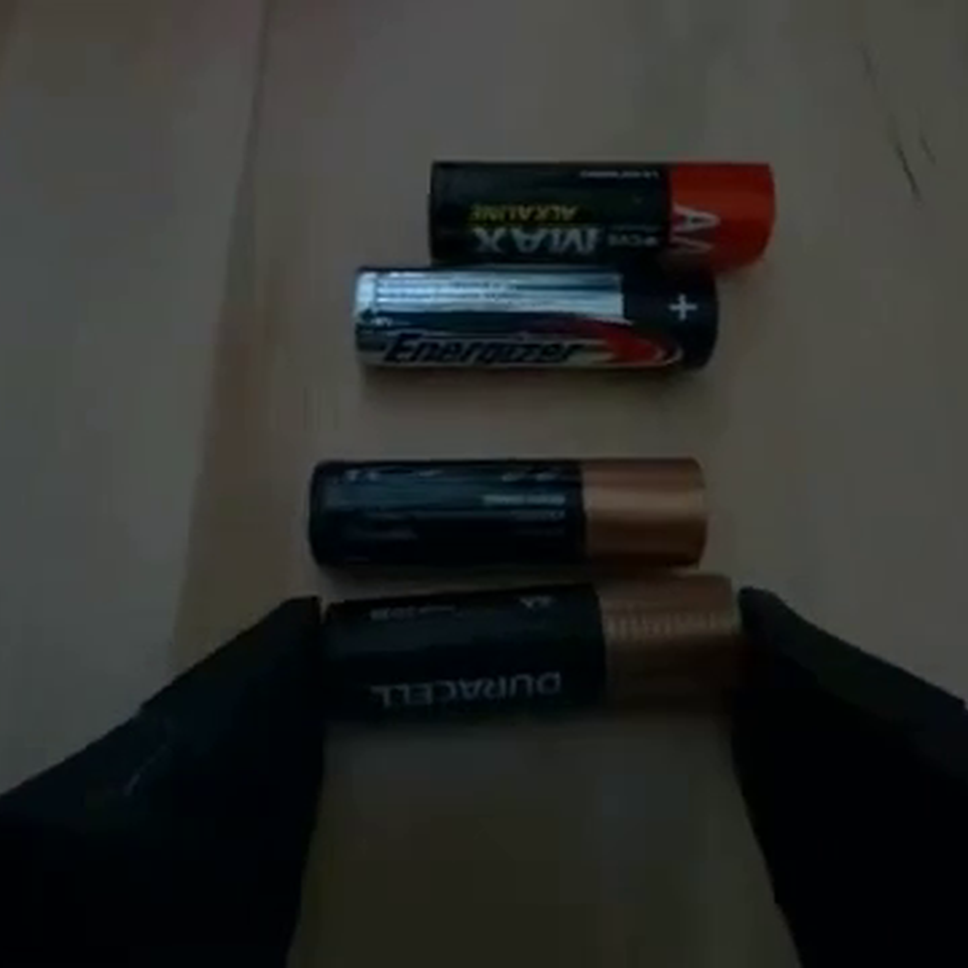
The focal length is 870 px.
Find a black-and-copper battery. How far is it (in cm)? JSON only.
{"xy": [531, 654], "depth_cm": 9.7}
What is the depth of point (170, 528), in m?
0.12
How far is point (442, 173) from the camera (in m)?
0.12
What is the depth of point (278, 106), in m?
0.14
